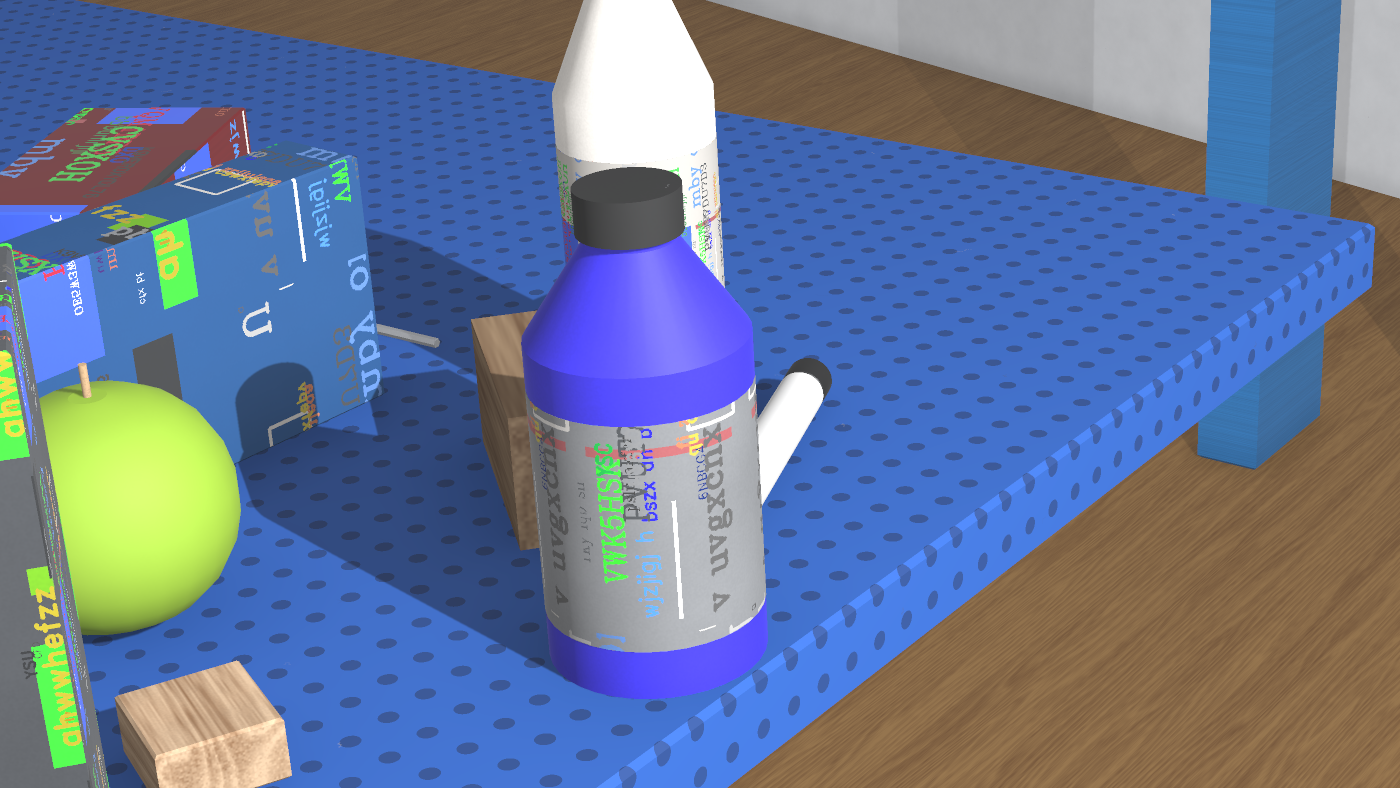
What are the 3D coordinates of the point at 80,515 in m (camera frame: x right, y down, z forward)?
(-0.175, 0.034, 0.685)

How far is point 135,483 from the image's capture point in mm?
690

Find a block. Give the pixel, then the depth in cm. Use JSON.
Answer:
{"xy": [204, 732], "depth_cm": 63.6}

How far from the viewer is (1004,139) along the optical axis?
12.396 ft

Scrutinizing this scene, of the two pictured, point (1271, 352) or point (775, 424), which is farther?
point (1271, 352)

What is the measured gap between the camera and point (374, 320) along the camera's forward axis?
0.870 m

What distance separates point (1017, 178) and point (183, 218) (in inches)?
16.22

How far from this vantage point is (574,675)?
0.684m

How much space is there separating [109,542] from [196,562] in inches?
1.13

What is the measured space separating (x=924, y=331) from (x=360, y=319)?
21.0 cm

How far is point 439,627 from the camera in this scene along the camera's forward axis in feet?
2.363

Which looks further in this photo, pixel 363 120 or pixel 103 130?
pixel 363 120

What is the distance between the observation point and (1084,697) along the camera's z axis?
224.9cm

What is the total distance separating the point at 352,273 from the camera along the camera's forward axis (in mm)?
857

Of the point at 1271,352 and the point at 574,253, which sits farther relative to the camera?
the point at 1271,352

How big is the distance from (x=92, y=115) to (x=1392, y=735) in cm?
153.6

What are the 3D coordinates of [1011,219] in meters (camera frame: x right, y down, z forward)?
(0.131, -0.073, 1.017)

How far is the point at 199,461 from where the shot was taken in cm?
70.6
